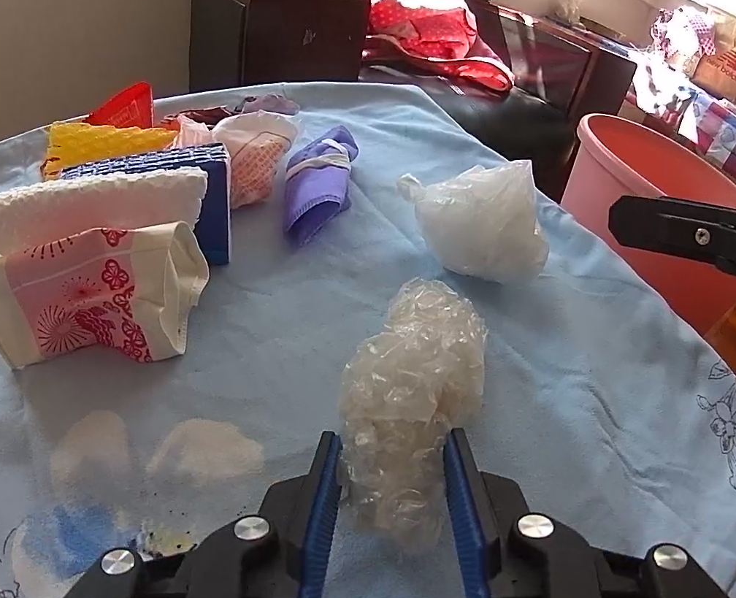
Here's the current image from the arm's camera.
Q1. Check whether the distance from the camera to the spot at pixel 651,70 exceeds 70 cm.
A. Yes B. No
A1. A

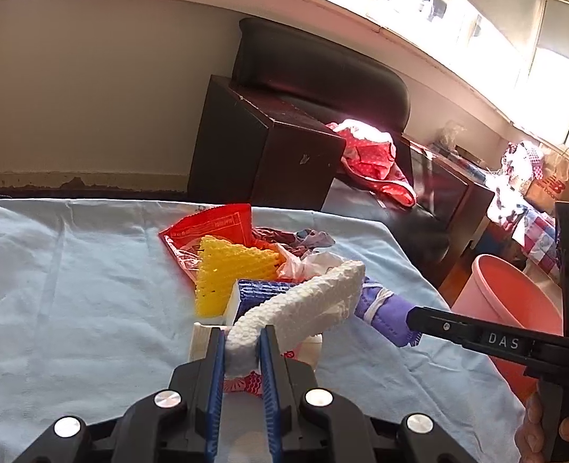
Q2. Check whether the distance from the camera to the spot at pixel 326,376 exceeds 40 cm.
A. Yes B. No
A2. B

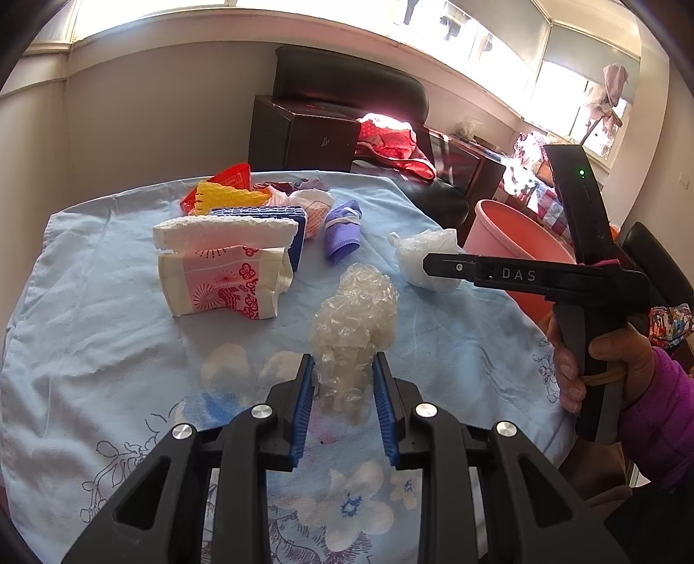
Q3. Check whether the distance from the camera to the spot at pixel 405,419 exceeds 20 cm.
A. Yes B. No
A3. B

